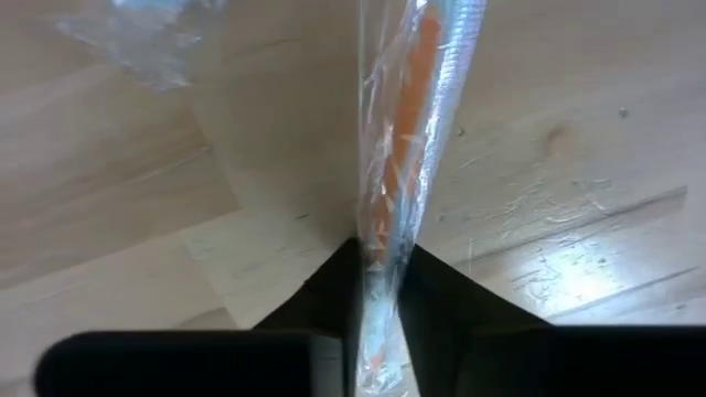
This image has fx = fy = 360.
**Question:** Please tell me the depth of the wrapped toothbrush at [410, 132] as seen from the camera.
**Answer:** 3.3 in

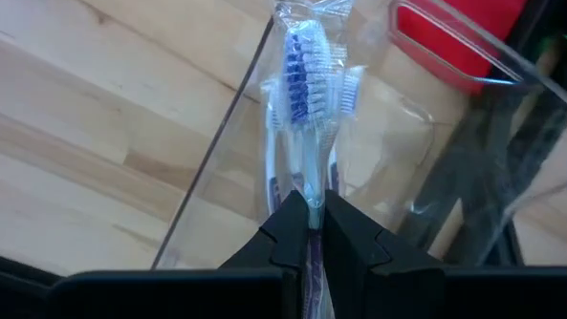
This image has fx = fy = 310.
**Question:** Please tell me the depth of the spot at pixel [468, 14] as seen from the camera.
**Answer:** 8.9 in

